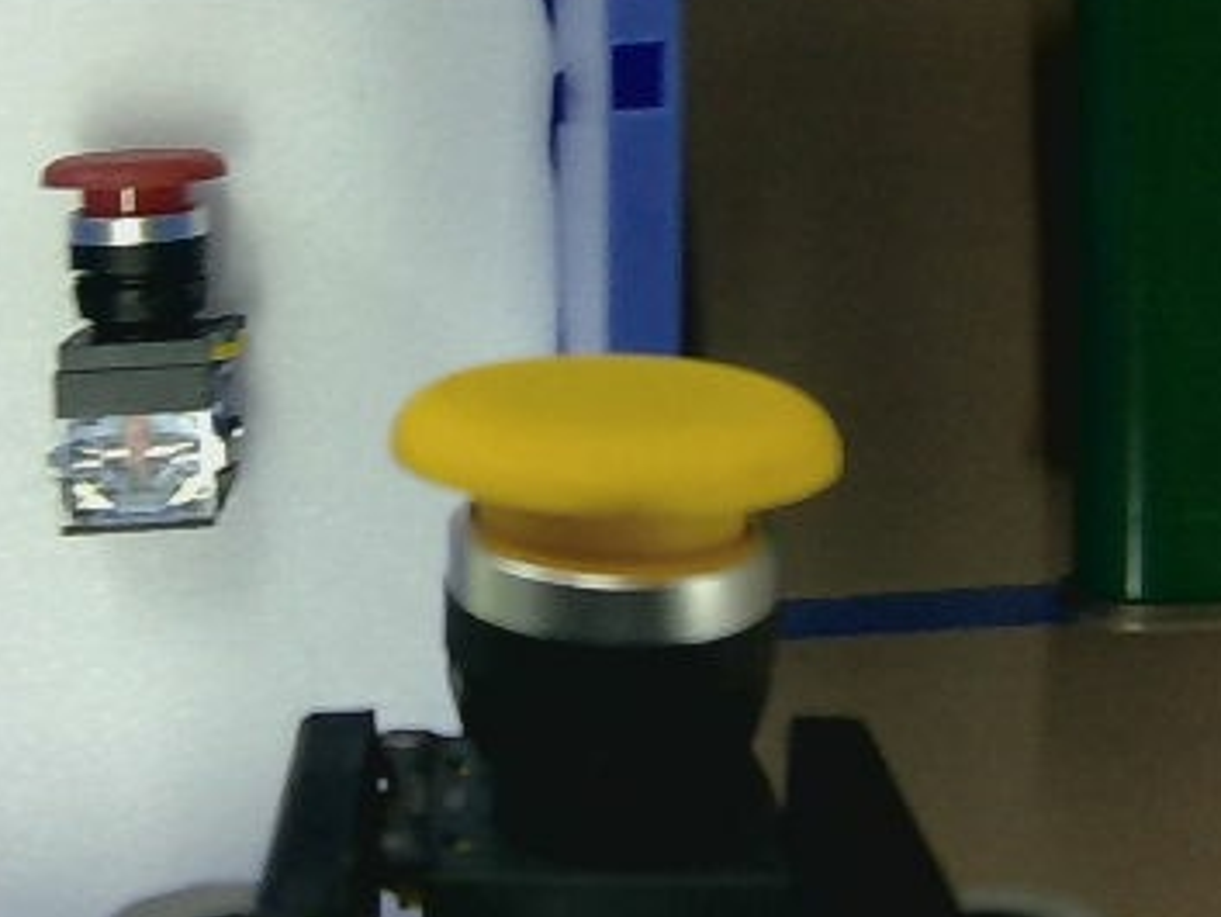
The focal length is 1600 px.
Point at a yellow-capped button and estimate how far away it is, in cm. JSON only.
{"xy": [603, 465], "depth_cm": 14.0}
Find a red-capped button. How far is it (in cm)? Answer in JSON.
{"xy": [129, 181], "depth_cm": 32.2}
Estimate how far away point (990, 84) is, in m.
0.386
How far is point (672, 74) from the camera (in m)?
0.248
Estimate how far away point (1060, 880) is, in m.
0.398
